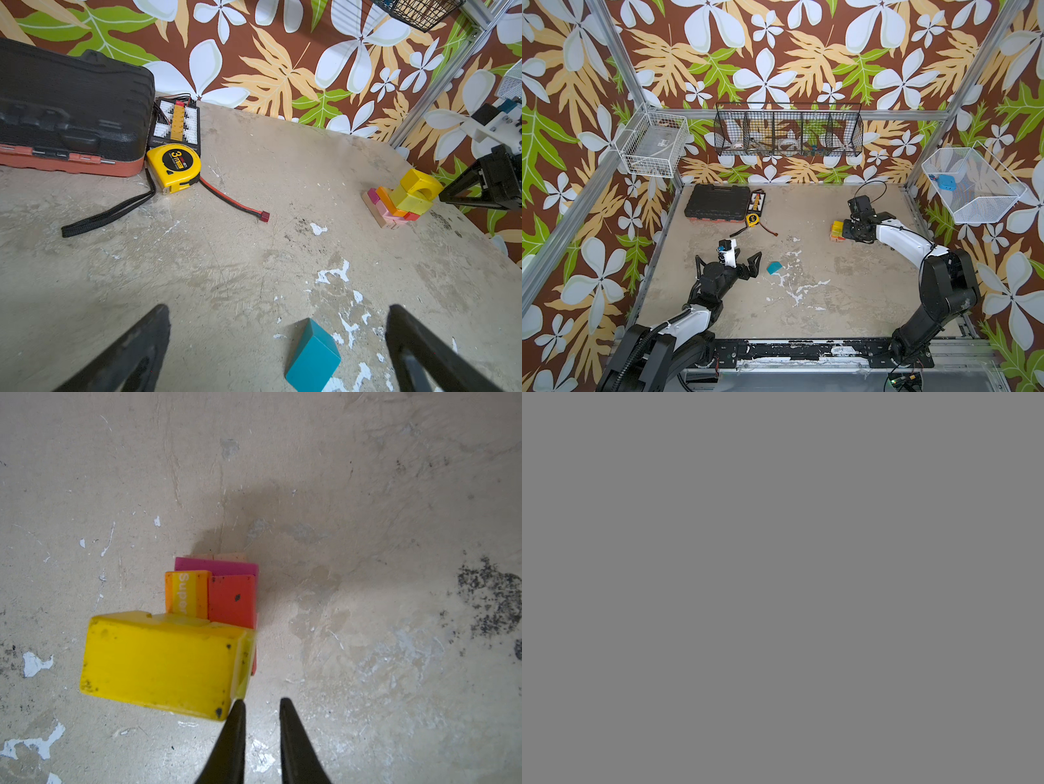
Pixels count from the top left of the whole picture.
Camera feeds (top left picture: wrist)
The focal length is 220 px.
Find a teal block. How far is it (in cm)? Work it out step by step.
Position in the image: (314, 356)
Endpoints: (296, 351), (336, 368)
Span in pixels = sqrt((336 - 296)^2 + (368 - 351)^2) = 43 px
Physical span: about 3.6 cm
Distance from the camera = focal length * physical span / span in pixels = 220 * 3.6 / 43 = 18.4 cm
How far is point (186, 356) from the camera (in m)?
0.17
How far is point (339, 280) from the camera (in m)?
0.28
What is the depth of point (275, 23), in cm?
45.4
